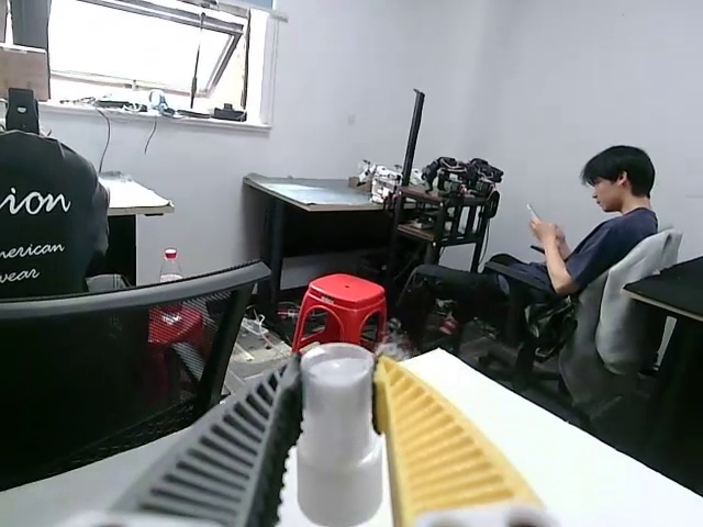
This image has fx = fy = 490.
closest to cam between the point at (87, 374) and the point at (190, 181)?
the point at (87, 374)

How far is it from the point at (363, 289) over to the point at (190, 181)? Roughly is fine.
0.9 m

does the camera sit more than 4 m from the point at (363, 289)
Answer yes or no.
no

Camera distance of the point at (572, 458)? Roughly is fine.
0.6 m

How far back from the lens is the point at (140, 462)? Roughly is fine.
0.5 m

